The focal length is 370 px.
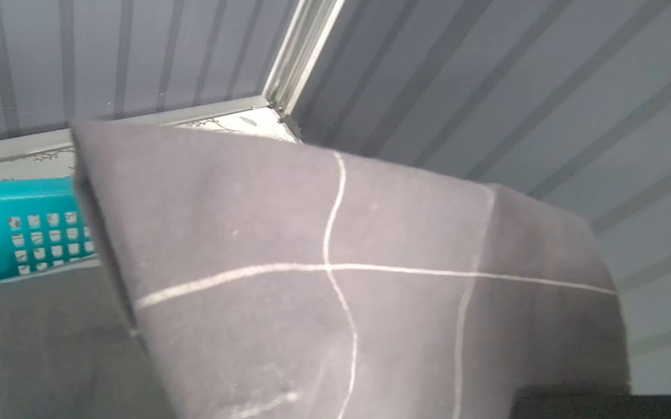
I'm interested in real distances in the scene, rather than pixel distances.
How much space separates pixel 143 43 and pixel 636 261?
1.711 ft

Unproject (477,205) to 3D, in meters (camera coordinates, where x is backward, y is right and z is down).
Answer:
(-0.170, 0.056, 0.000)

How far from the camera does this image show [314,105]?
1.888 feet

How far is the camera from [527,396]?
0.167m

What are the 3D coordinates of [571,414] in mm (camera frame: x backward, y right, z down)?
(-159, 90, 76)

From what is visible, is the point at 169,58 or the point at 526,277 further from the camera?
the point at 169,58

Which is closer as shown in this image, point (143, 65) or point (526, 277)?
point (526, 277)

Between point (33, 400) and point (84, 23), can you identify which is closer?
point (33, 400)

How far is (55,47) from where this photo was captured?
0.311 meters

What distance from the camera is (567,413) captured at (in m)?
0.160

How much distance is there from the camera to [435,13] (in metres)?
0.451

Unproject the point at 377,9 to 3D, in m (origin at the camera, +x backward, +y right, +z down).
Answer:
(-0.488, 0.043, -0.222)

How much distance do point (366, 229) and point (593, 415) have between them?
0.115 meters

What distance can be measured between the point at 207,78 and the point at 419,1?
0.857 feet

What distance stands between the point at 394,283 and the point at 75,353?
0.172m

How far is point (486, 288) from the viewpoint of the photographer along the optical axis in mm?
166

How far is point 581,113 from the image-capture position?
1.315ft

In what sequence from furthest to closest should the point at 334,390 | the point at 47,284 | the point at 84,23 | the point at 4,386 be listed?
1. the point at 84,23
2. the point at 47,284
3. the point at 4,386
4. the point at 334,390

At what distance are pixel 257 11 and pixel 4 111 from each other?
300 mm

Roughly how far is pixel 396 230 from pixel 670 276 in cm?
37.5

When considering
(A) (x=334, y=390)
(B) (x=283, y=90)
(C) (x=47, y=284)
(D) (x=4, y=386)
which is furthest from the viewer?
(B) (x=283, y=90)

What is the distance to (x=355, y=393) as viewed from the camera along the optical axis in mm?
117

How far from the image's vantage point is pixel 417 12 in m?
0.462
